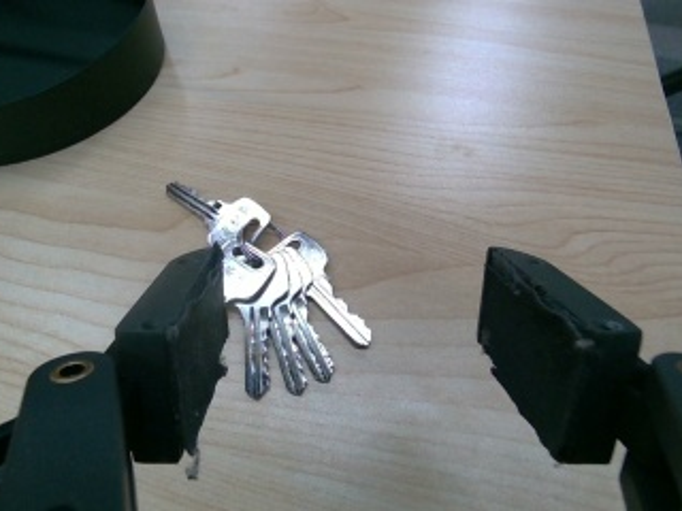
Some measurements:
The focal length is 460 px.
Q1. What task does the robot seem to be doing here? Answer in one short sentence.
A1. It seems to be reaching to pick up a bunch of keys from the table.

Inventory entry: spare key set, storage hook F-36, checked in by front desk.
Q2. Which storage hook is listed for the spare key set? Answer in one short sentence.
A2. The spare key set is listed on storage hook F-36.

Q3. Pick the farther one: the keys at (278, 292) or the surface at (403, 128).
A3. the surface at (403, 128)

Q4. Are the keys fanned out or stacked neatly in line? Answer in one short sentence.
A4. The keys are fanned out.

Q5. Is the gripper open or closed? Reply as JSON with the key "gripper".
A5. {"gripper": "open"}

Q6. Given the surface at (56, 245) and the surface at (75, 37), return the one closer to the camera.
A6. the surface at (56, 245)

